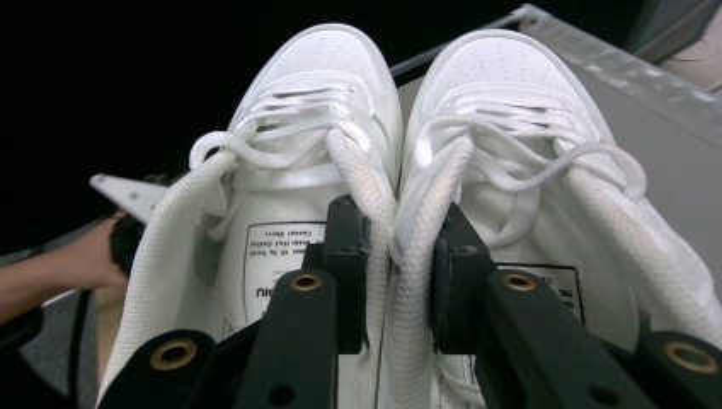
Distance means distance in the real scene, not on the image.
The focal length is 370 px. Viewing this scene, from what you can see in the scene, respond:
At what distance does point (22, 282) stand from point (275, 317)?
18.92 inches

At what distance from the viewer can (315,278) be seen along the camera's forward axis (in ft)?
0.237

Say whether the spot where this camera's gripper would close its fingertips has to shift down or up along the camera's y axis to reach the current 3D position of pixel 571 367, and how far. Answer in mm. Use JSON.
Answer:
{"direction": "down", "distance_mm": 16}

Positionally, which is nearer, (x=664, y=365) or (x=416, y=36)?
(x=664, y=365)

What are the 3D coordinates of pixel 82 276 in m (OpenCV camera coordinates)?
(-0.290, 0.076, 0.384)

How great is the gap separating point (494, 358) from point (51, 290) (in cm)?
49.3

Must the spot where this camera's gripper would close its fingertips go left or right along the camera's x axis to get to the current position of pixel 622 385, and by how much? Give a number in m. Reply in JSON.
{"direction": "right", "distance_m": 0.026}

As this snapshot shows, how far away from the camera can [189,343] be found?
5.8 cm

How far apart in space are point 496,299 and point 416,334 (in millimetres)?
26

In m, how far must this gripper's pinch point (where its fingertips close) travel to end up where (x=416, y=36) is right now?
0.957

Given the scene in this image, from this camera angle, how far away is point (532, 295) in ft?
0.219

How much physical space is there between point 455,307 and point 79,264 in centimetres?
43.7

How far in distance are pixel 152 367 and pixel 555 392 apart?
0.056 meters

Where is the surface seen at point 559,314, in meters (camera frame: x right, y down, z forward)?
(0.033, 0.019, 0.062)

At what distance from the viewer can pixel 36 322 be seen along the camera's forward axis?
0.429 meters

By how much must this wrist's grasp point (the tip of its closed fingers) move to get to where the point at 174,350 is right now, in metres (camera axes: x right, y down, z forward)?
(-0.038, 0.016, -0.054)

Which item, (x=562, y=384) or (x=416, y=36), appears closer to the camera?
(x=562, y=384)

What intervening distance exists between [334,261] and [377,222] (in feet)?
0.076

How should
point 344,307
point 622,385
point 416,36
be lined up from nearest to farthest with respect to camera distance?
point 622,385
point 344,307
point 416,36

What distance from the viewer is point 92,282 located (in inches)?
15.13

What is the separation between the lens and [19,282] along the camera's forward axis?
391 mm

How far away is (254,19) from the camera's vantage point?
77.1 cm

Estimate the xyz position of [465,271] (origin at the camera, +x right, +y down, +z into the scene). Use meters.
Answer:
(0.022, 0.014, 0.077)

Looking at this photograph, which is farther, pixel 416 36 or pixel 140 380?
pixel 416 36

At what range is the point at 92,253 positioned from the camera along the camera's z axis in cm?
37.0

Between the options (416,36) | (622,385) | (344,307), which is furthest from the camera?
(416,36)

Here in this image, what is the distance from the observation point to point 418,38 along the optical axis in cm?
95.5
